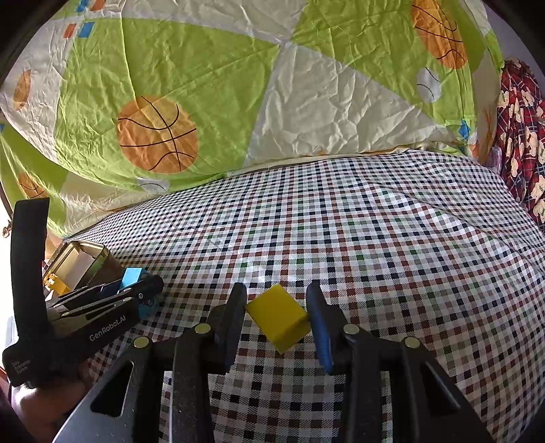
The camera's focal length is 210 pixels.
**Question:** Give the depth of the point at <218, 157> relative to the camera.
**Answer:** 32.3 centimeters

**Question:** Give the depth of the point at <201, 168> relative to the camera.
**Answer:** 33.7 centimeters

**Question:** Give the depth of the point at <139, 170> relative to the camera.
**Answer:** 32.2 centimeters

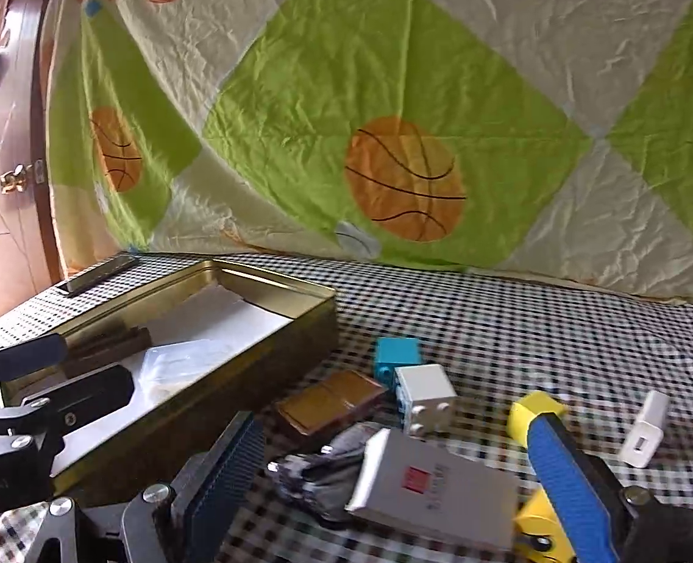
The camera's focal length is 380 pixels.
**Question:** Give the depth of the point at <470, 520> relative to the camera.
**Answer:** 13.7 centimeters

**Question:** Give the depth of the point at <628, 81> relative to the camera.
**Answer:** 31.8 centimeters

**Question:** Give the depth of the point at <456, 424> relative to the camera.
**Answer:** 24.0 centimeters

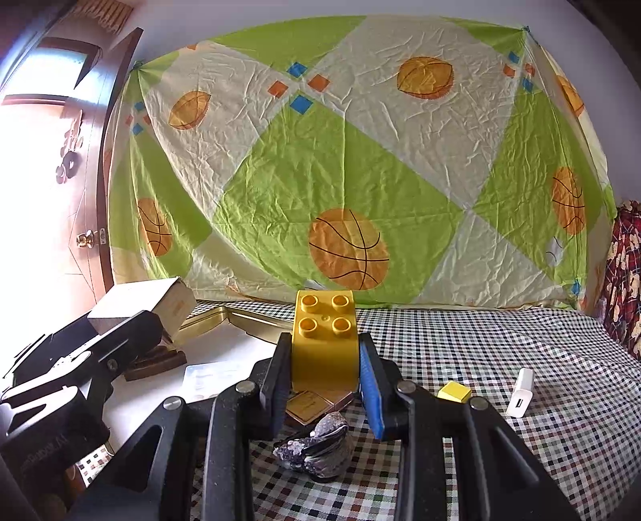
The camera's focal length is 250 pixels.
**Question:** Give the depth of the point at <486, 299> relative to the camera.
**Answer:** 43.8 centimeters

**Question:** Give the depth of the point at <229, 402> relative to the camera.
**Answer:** 6.8 centimeters

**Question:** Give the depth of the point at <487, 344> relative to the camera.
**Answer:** 32.7 centimeters

